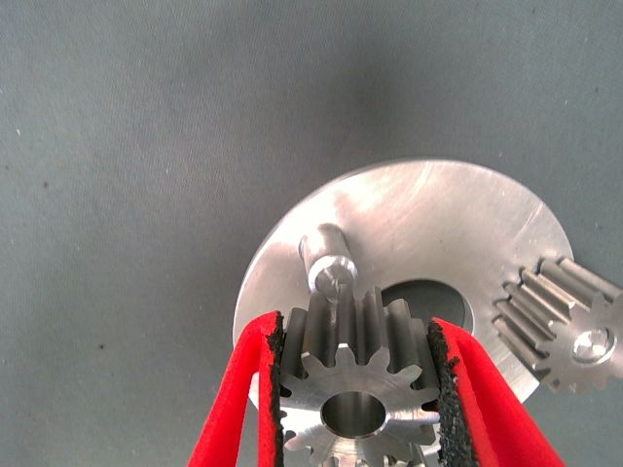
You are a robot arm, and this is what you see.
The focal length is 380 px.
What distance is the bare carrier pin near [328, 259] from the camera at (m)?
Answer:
I'd estimate 0.102m.
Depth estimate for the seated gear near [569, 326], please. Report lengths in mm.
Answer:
Its depth is about 118mm.
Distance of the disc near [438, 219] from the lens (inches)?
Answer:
That's 5.1in.
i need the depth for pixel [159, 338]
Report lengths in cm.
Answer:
Roughly 14.0cm from the viewpoint.
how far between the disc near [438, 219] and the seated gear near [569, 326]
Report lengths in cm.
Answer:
I get 5.2cm.
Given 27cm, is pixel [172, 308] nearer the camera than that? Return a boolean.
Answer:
True
